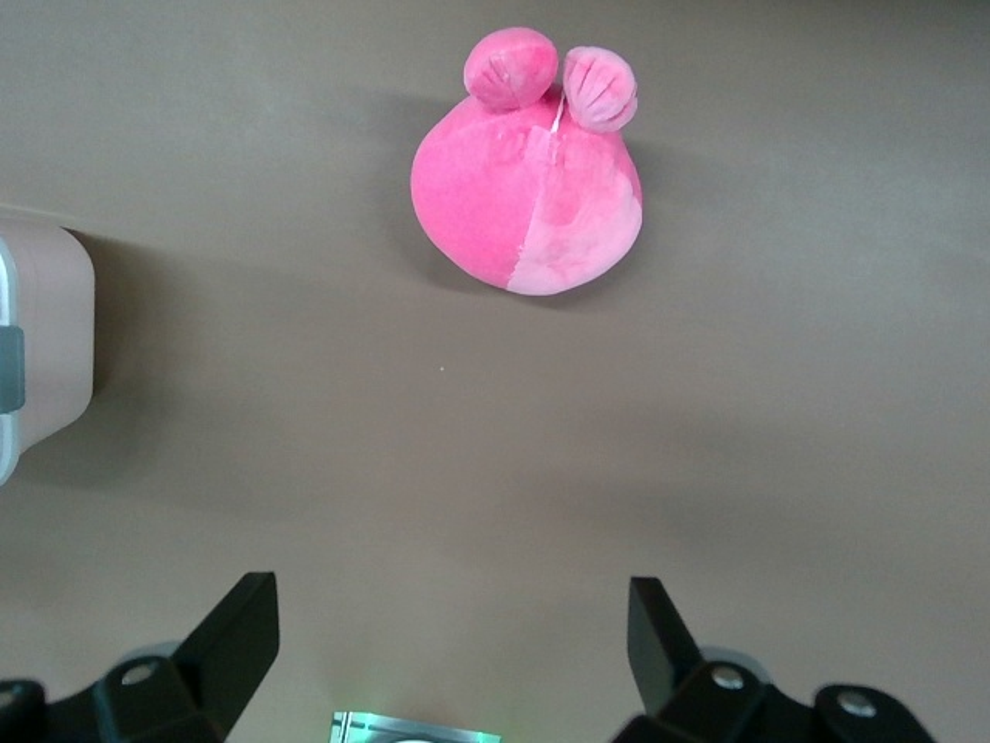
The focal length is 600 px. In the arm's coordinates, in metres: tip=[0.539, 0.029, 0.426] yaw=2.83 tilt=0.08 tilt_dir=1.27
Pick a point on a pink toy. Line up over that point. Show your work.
Pink toy: at (528, 194)
Going straight down, the gripper lands at: (482, 348)
Error right in the image ~ 0.036 m
Error up in the image ~ 0.130 m
Image right, in the arm's axes = (cos(yaw), sin(yaw)) = (cos(2.83), sin(2.83)) = (-0.952, 0.307)
Image up, in the arm's axes = (-sin(yaw), cos(yaw)) = (-0.307, -0.952)
Move = error right * image right + error up * image up = 0.036 * (-0.952, 0.307) + 0.130 * (-0.307, -0.952) = (-0.074, -0.113) m
Goal = tip + move = (0.539, 0.029) + (-0.074, -0.113) = (0.465, -0.084) m
Length of the move = sqrt((-0.074)**2 + (-0.113)**2) = 0.135 m
Already lined up (within 0.02 m)? 0.135 >= 0.02, so no
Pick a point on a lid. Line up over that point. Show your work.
Lid: at (11, 339)
Going straight down, the gripper lands at: (482, 348)
Error right in the image ~ -0.332 m
Error up in the image ~ 0.035 m
Image right, in the arm's axes = (cos(yaw), sin(yaw)) = (cos(2.83), sin(2.83)) = (-0.952, 0.307)
Image up, in the arm's axes = (-sin(yaw), cos(yaw)) = (-0.307, -0.952)
Move = error right * image right + error up * image up = -0.332 * (-0.952, 0.307) + 0.035 * (-0.307, -0.952) = (0.305, -0.135) m
Goal = tip + move = (0.539, 0.029) + (0.305, -0.135) = (0.844, -0.106) m
Length of the move = sqrt(0.305**2 + (-0.135)**2) = 0.334 m
Already lined up (within 0.02 m)? 0.334 >= 0.02, so no
